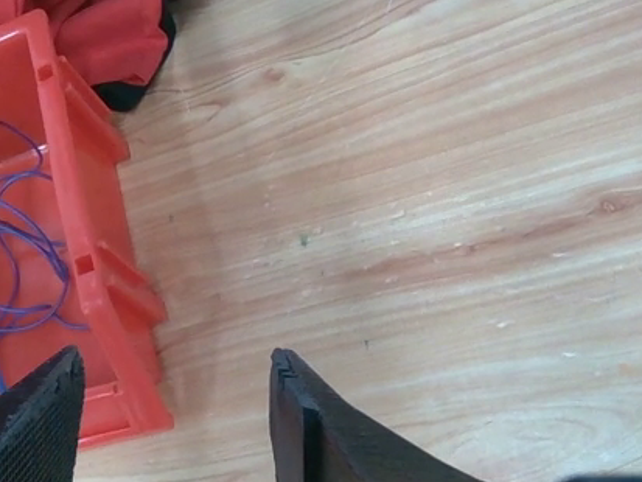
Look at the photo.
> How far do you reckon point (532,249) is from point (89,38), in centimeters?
23.7 centimeters.
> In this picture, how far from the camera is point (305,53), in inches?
13.3 inches.
